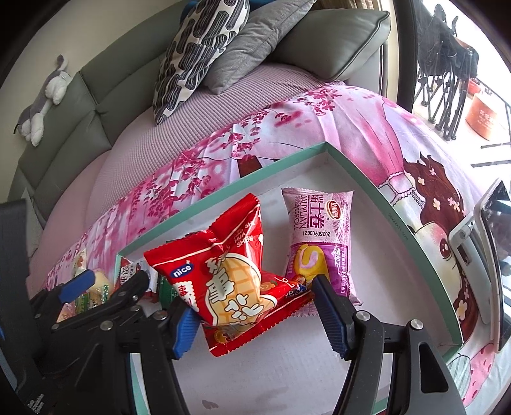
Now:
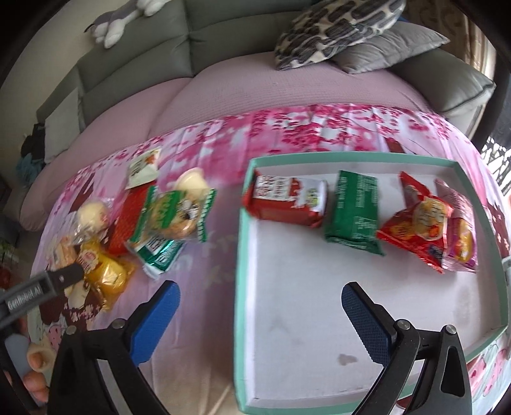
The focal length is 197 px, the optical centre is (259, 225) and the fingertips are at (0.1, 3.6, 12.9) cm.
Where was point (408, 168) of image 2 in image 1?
[255, 189]
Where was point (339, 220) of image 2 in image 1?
[160, 294]
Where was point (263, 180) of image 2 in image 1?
[124, 271]
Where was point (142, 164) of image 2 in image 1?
[76, 267]
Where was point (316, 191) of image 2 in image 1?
[148, 273]
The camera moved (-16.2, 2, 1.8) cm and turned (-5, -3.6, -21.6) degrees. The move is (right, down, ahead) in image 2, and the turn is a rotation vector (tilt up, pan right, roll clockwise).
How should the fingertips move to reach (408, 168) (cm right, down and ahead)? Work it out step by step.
In image 1: (255, 189)
Lens distortion: too large to triangulate
Depth ≈ 18.4 cm
Right of the camera ≈ 18.5 cm
Down from the camera ≈ -7.1 cm
From the fingertips = (right, down, depth) − fingertips = (18.5, -7.1, 18.4) − (0.1, 3.6, 12.9) = (18.4, -10.7, 5.5) cm
Is that point where the fingertips would close? no
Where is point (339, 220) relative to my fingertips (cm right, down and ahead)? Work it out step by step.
In image 1: (160, 294)
Lens distortion: too large to triangulate
Depth ≈ 15.1 cm
Right of the camera ≈ 6.5 cm
Down from the camera ≈ -0.4 cm
From the fingertips = (right, down, depth) − fingertips = (6.5, -0.4, 15.1) − (0.1, 3.6, 12.9) = (6.4, -4.0, 2.2) cm
Is that point where the fingertips would close? no
